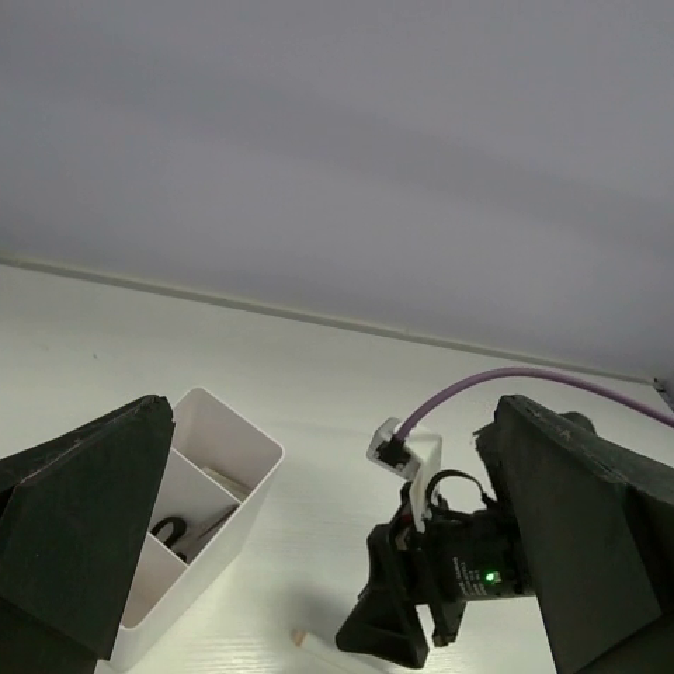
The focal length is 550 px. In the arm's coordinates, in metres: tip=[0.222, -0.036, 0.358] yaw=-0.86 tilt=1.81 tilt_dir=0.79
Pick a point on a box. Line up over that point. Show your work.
Box: at (238, 424)
Spot straight below the gripper: below the picture
Gap right in the picture ~ -0.014 m
Gap up in the picture ~ 0.200 m
Picture right, in the arm's axes = (cos(yaw), sin(yaw)) = (cos(-0.86), sin(-0.86)) = (0.652, -0.758)
Picture up, in the arm's axes = (-sin(yaw), cos(yaw)) = (0.758, 0.652)
Move = gap right * picture right + gap up * picture up = -0.014 * (0.652, -0.758) + 0.200 * (0.758, 0.652) = (0.142, 0.141) m
New position = tip + move = (0.222, -0.036) + (0.142, 0.141) = (0.364, 0.105) m
Distance to move = sqrt(0.142**2 + 0.141**2) = 0.200 m
Lined up to begin with (within 0.02 m)? 0.200 >= 0.02, so no
